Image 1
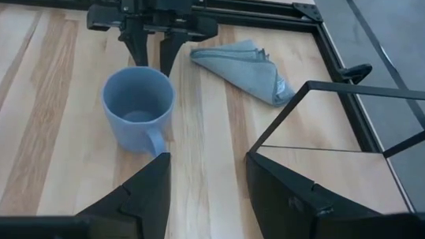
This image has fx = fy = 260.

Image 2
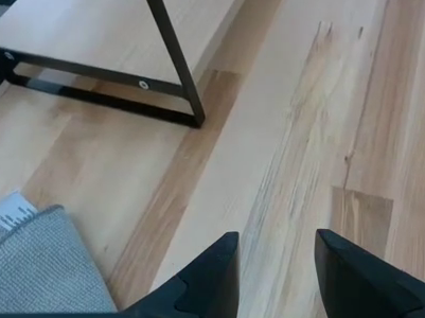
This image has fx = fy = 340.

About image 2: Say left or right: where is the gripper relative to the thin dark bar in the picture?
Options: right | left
right
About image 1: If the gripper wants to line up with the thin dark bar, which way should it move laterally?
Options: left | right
right
